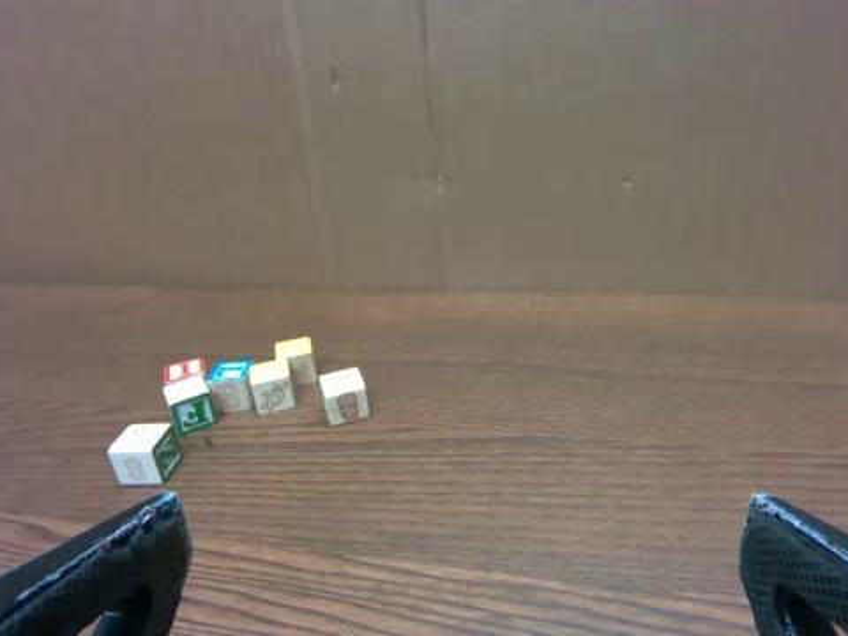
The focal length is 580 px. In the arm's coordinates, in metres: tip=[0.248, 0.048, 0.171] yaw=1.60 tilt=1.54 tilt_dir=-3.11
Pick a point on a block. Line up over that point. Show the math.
Block: at (145, 456)
Going straight down, the gripper lands: below the image
Offset right in the image ≈ -0.225 m
Offset up in the image ≈ 0.226 m
Image right, in the arm's axes = (cos(yaw), sin(yaw)) = (cos(1.60), sin(1.60)) = (-0.029, 1.000)
Image up, in the arm's axes = (-sin(yaw), cos(yaw)) = (-1.000, -0.029)
Move = offset right × image right + offset up × image up = -0.225 × (-0.029, 1.000) + 0.226 × (-1.000, -0.029) = (-0.219, -0.232) m
New position = tip + move = (0.248, 0.048) + (-0.219, -0.232) = (0.029, -0.184) m
Length of the move = √((-0.219)² + (-0.232)²) = 0.319 m
Already lined up (within 0.02 m)? 0.319 ≥ 0.02, so no
